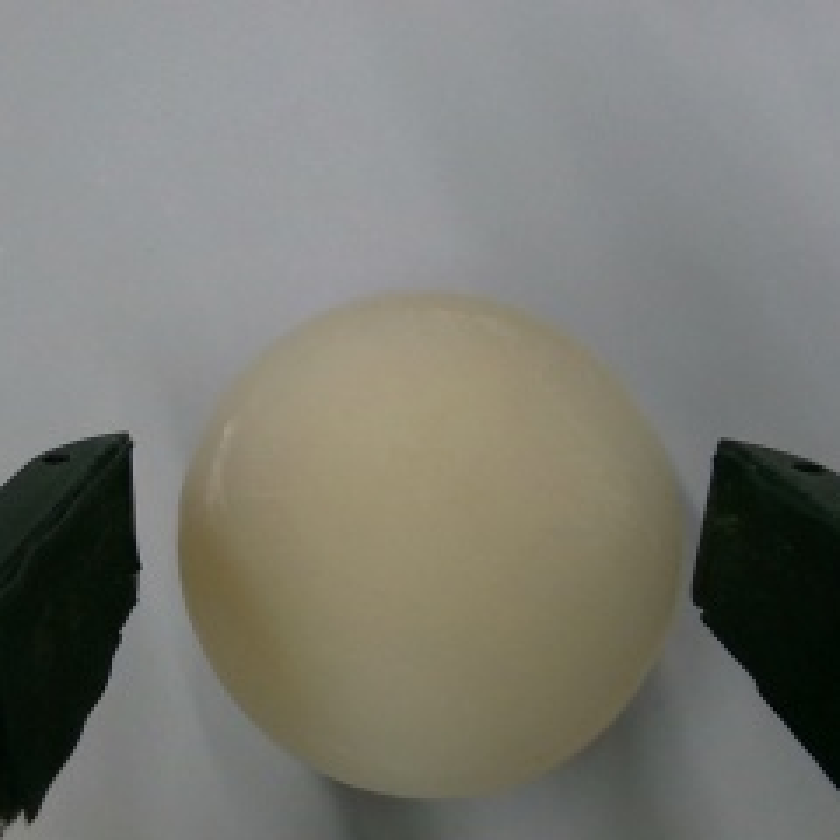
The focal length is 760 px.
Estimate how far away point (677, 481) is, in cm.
12.5
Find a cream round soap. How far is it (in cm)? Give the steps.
Location: (432, 516)
Endpoints: (254, 369), (608, 723)
Span in pixels = √((608 − 254)² + (723 − 369)²) = 501 px
Physical span ≈ 6.5 cm
Distance = focal length × physical span / span in pixels = 760 × 6.5 / 501 = 9.9 cm
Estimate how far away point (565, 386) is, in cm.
9.9
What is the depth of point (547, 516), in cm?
9.5
